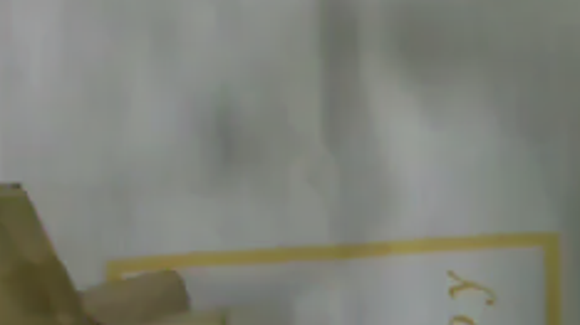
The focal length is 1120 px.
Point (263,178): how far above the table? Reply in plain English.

It's 0 mm up.

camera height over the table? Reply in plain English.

The camera is at 422 mm.

